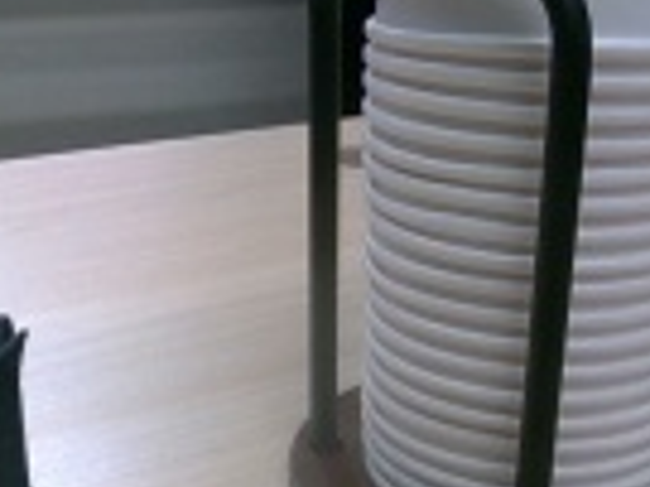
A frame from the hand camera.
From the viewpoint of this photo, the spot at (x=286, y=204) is 47.7 centimeters away.
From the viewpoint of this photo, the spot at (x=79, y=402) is 28.6 centimeters away.
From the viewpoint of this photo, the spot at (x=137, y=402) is 28.7 centimeters away.
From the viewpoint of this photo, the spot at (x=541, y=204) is 17.4 centimeters away.
